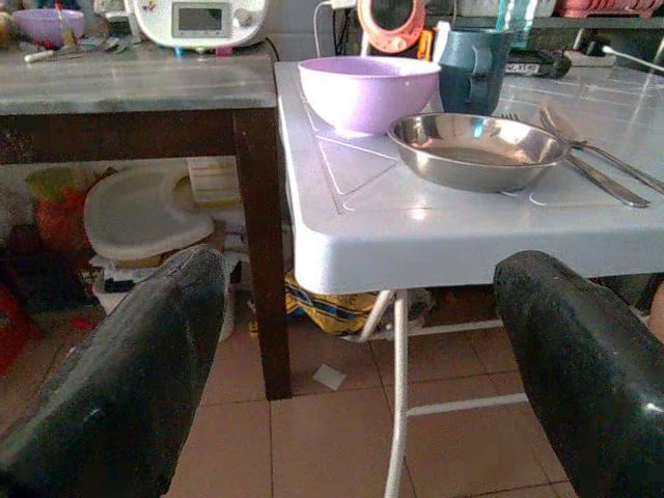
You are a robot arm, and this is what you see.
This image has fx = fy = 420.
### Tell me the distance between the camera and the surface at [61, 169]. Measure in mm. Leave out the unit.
1137

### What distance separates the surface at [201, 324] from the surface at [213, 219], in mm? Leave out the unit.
1070

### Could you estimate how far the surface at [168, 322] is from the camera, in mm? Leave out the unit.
70

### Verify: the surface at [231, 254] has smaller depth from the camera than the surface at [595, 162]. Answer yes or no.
no

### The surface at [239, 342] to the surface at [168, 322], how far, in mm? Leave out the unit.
1102

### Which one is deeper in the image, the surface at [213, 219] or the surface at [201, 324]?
surface at [213, 219]

